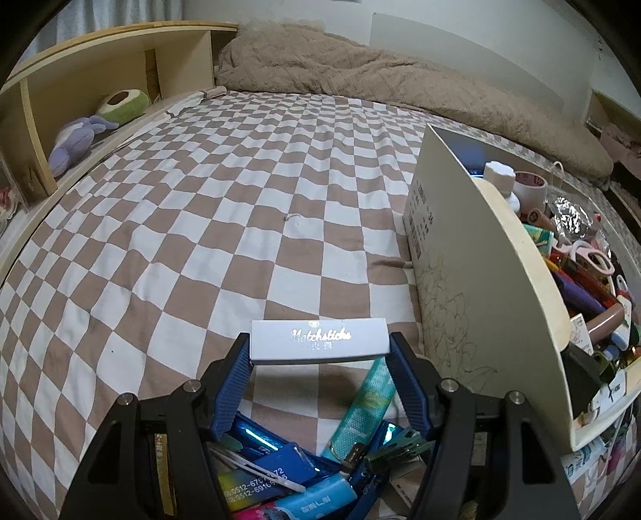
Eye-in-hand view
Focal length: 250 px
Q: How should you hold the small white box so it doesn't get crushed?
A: Grip its ends gently.
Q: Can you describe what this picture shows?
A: Your black and blue gripper holds a small white box above a pile of colourful packets and other small items on a brown and white checkered bed, with a full cream container on the right and two plush toys on the left.
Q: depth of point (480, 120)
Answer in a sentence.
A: From the viewpoint of this photo, point (480, 120) is 61.1 centimetres away.
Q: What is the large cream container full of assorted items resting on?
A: It is resting on the checkered bedding.
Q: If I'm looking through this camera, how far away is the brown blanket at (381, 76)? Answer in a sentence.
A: In this image, the depth of the brown blanket at (381, 76) is roughly 61.6 centimetres.
